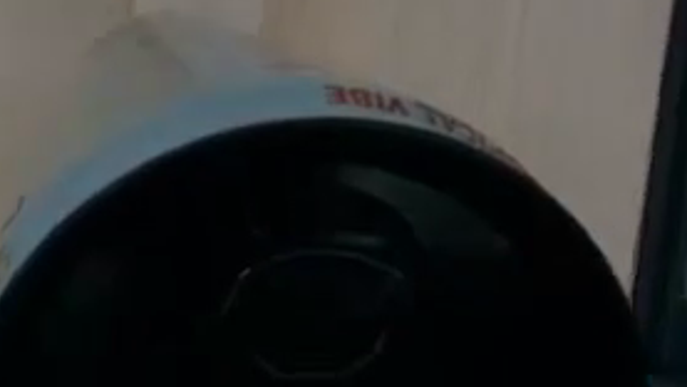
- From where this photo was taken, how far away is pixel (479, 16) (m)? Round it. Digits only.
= 0.31
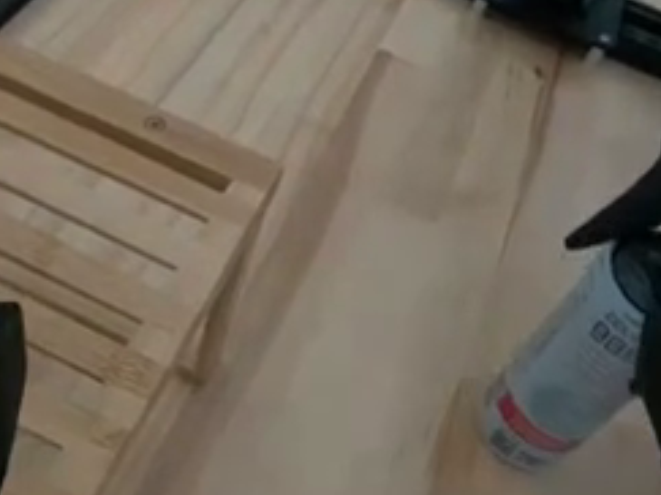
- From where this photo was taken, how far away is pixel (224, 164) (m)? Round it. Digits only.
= 0.37
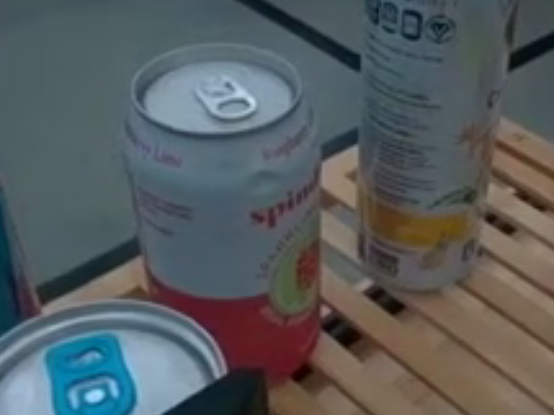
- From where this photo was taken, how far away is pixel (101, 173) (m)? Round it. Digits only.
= 2.17
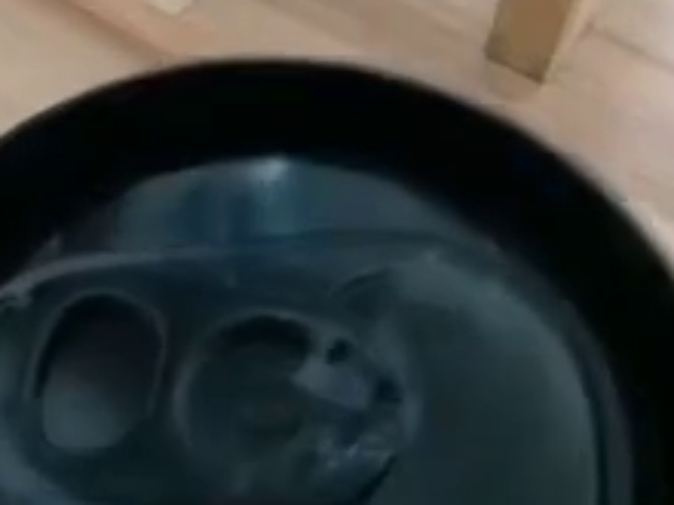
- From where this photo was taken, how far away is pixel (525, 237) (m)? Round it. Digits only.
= 0.09
